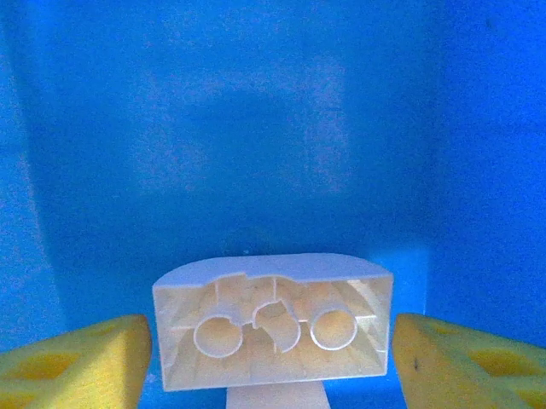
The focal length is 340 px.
i need the depth for the cream lego at pixel [273, 328]
Options: 0.093 meters | 0.057 meters
0.093 meters

i need the depth for the spot at pixel [508, 181]
Options: 0.027 meters | 0.058 meters | 0.039 meters | 0.084 meters
0.084 meters

i need the depth for the spot at pixel [148, 226]
Options: 0.059 meters | 0.032 meters | 0.107 meters
0.107 meters

i need the depth for the spot at pixel [84, 147]
Options: 0.235 meters | 0.066 meters | 0.100 meters | 0.154 meters
0.100 meters

i need the depth for the spot at pixel [371, 288]
Options: 0.196 meters | 0.093 meters
0.093 meters

i need the depth for the spot at pixel [127, 251]
Options: 0.108 meters | 0.158 meters | 0.230 meters
0.108 meters

